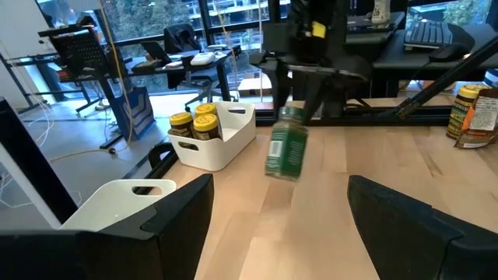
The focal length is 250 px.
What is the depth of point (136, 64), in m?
2.228
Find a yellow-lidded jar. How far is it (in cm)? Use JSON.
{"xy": [206, 132], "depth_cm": 50.3}
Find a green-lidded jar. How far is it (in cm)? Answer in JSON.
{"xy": [289, 133], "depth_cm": 35.9}
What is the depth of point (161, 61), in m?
2.110
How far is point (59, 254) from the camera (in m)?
0.036
